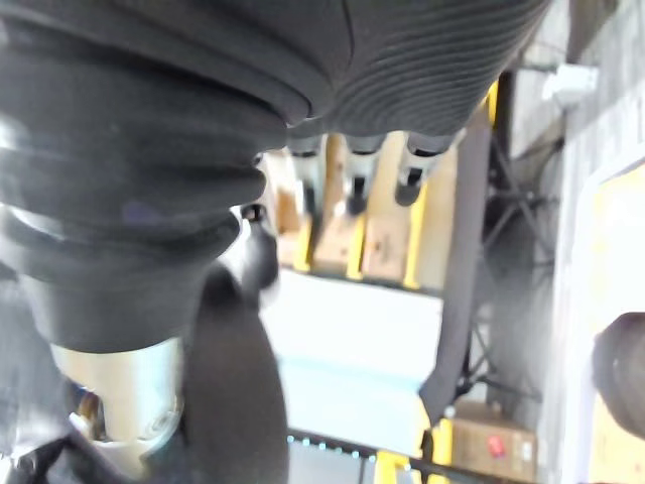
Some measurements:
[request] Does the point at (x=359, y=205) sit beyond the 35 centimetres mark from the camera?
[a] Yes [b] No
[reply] b
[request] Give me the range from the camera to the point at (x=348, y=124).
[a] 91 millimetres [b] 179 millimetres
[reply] a
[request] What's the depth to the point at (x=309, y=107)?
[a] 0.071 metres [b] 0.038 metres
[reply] a
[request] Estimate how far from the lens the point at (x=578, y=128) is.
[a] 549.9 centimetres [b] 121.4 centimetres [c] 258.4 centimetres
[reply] b
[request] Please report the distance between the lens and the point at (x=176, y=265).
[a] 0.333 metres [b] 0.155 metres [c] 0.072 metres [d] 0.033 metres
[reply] c
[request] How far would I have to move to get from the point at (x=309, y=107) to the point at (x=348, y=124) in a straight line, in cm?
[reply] 2.3 centimetres
